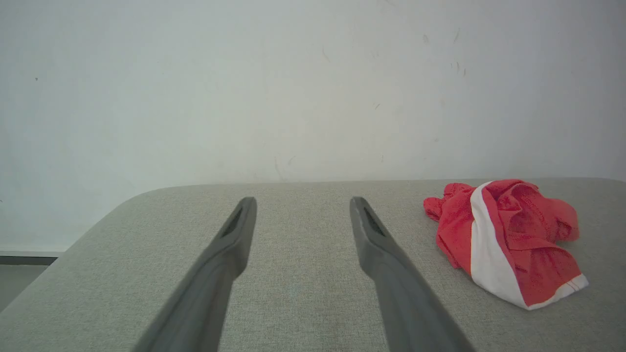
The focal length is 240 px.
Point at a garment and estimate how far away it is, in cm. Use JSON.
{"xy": [503, 224], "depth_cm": 23.1}
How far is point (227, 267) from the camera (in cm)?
7.7
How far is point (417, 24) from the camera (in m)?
0.458
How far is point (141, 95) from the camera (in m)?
0.519
